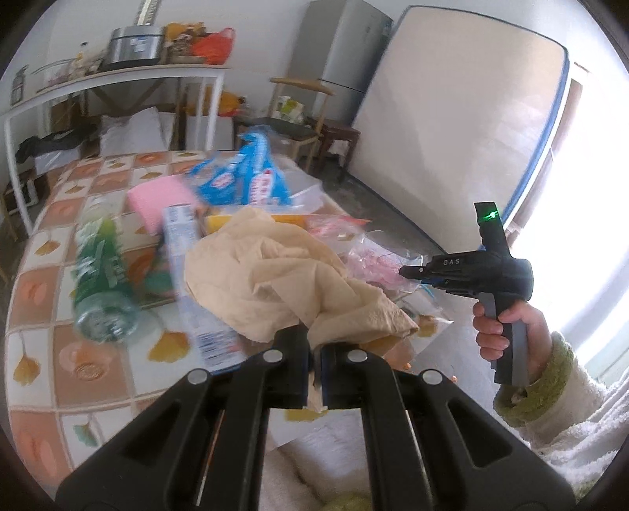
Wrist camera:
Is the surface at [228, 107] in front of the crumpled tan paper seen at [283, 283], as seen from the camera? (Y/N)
N
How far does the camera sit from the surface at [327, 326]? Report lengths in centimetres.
9.0 centimetres
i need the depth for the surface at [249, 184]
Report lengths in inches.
14.4 inches
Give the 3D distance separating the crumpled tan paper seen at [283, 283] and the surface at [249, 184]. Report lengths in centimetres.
30.5 centimetres
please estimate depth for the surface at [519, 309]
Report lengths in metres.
0.177 metres
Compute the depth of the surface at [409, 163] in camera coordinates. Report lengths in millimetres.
1584 millimetres
